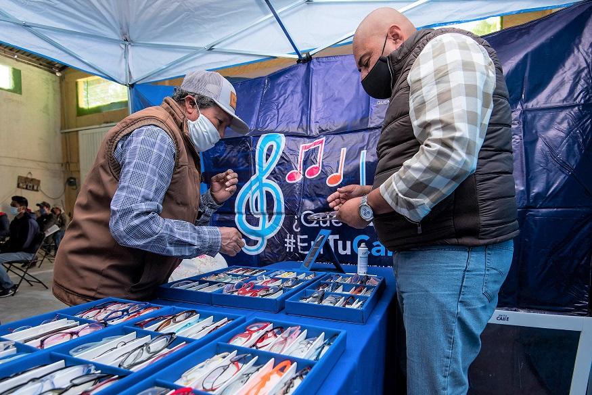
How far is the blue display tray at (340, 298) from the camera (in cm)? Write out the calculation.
Edges: (286, 299), (376, 305)
True size ≈ 26.5 cm
Size in pixels = √((376 − 286)² + (305 − 299)²) = 90 px
Focal length ≈ 330 px
Depth = focal length × true size ÷ size in pixels = 330 × 26.5 ÷ 90 = 97.2 cm
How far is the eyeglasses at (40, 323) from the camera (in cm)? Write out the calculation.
Edges: (8, 332), (61, 316)
True size ≈ 14.0 cm
Size in pixels = √((61 − 8)² + (332 − 316)²) = 55 px
Depth = focal length × true size ÷ size in pixels = 330 × 14.0 ÷ 55 = 84.0 cm
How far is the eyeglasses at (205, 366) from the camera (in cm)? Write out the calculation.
Edges: (175, 383), (236, 352)
True size ≈ 12.8 cm
Size in pixels = √((236 − 175)² + (383 − 352)²) = 68 px
Depth = focal length × true size ÷ size in pixels = 330 × 12.8 ÷ 68 = 62.1 cm
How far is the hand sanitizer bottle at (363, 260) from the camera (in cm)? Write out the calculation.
Edges: (363, 242), (362, 275)
True size ≈ 16.6 cm
Size in pixels = √((363 − 362)² + (275 − 242)²) = 33 px
Depth = focal length × true size ÷ size in pixels = 330 × 16.6 ÷ 33 = 166.0 cm
